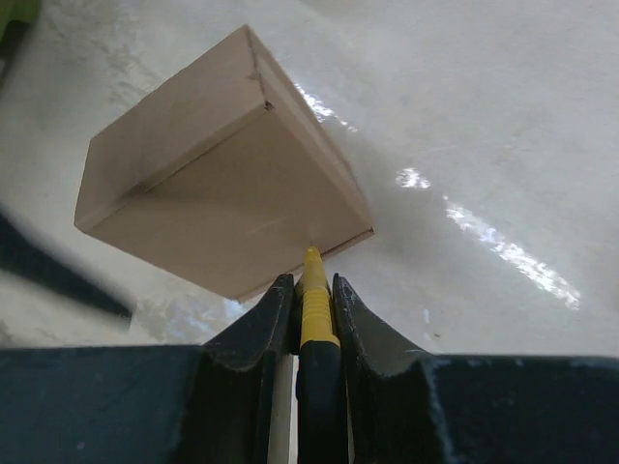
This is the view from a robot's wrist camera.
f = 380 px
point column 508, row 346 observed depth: 24 centimetres
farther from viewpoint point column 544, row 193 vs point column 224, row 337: point column 544, row 193
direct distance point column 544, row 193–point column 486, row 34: 10 centimetres
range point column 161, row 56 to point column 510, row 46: 24 centimetres
